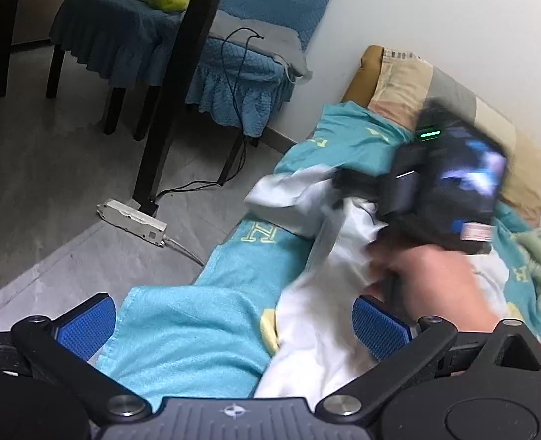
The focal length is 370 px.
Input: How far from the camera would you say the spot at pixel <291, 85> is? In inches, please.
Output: Roughly 41.2 inches.
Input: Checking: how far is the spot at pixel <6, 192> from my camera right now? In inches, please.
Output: Roughly 29.5 inches.
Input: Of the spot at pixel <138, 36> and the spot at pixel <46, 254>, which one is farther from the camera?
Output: The spot at pixel <138, 36>.
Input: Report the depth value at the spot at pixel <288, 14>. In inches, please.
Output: Roughly 45.7 inches.
